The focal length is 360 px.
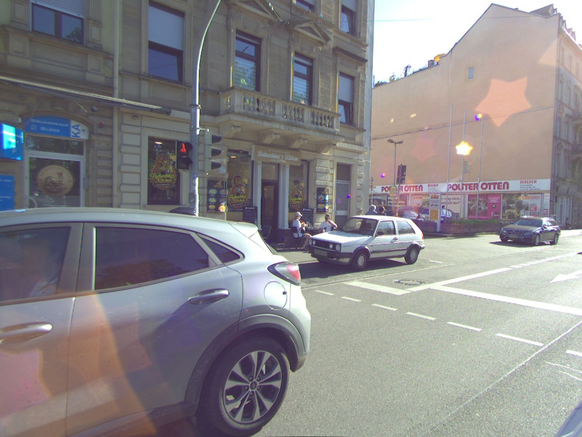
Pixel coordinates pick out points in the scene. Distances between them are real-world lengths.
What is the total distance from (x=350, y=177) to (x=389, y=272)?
264 inches

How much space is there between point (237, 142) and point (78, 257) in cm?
985

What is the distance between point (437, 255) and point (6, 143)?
12.6m

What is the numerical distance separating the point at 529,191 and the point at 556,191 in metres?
3.48

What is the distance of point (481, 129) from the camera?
37613 mm

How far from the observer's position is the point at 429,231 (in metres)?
21.3

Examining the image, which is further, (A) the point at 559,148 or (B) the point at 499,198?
(B) the point at 499,198

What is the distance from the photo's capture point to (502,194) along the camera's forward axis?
35.7 m

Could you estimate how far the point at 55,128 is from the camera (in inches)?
359

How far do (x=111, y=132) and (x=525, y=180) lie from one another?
120ft

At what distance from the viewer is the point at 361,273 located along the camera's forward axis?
9.08 metres

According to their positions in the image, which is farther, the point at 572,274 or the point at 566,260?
the point at 566,260

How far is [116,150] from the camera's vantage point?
31.9 feet

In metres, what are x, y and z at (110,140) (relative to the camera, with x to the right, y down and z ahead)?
(-4.69, -1.96, 9.65)

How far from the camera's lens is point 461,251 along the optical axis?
566 inches

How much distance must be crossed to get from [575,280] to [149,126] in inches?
455

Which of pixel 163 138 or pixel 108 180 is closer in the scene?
pixel 108 180

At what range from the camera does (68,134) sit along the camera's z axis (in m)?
9.28

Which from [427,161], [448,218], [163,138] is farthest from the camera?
[427,161]

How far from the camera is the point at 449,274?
29.8 ft

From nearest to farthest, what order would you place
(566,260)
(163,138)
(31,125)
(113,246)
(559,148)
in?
1. (113,246)
2. (31,125)
3. (163,138)
4. (566,260)
5. (559,148)

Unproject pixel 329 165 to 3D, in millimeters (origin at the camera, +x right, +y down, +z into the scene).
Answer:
(1585, -2074, 14537)

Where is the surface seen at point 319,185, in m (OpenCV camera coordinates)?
(1.14, -1.21, 13.96)
